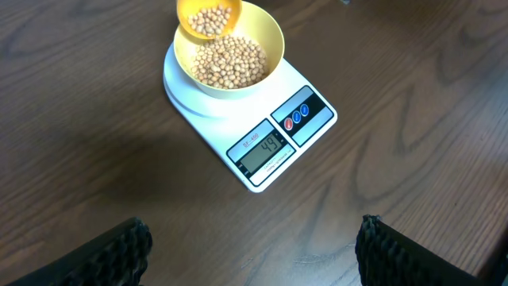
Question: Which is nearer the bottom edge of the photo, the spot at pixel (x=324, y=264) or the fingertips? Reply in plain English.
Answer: The spot at pixel (x=324, y=264) is closer to the bottom edge than the fingertips.

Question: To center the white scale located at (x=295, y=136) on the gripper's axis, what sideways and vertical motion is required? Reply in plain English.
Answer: To line the gripper up with the white scale located at (x=295, y=136) in its own frame, it should move 4.9 centimeters right and 6.3 centimeters down.

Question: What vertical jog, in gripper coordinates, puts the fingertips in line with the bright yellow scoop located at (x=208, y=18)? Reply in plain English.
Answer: The gripper's vertical error to the bright yellow scoop located at (x=208, y=18), expressed in its own frame, is 7.0 centimeters up.

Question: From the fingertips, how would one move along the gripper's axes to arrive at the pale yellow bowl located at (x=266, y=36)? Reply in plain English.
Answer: It needs 1.2 centimeters right, 5.1 centimeters up and 26.7 centimeters forward.

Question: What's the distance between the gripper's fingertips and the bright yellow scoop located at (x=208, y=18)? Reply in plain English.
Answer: Approximately 27.4 centimeters.

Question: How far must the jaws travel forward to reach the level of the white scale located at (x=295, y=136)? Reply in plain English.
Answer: Roughly 22.3 centimeters ahead of the tips.

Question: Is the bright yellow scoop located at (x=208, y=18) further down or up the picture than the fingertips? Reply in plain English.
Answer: In the picture, the bright yellow scoop located at (x=208, y=18) appears further up.

